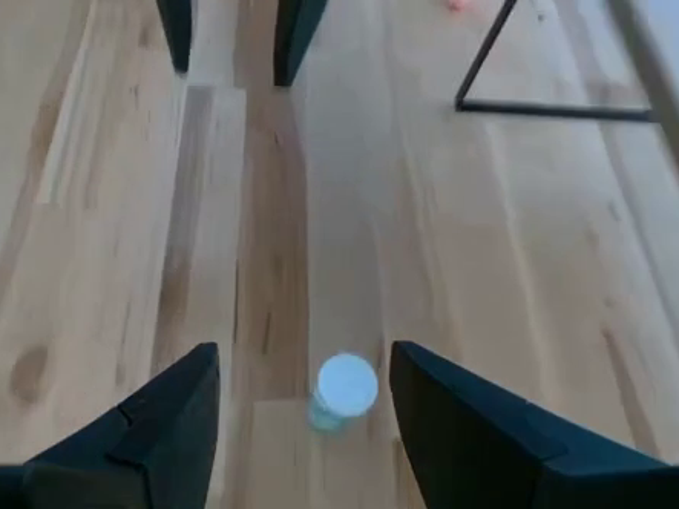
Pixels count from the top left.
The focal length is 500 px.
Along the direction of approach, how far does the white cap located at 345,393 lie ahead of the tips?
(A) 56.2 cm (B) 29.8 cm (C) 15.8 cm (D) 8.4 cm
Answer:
D
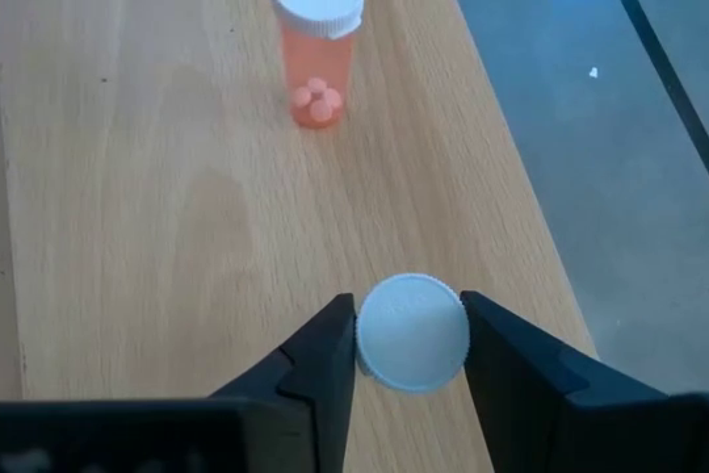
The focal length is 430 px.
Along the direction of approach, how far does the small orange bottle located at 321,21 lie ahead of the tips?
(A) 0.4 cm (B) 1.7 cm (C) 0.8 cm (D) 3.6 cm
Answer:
D
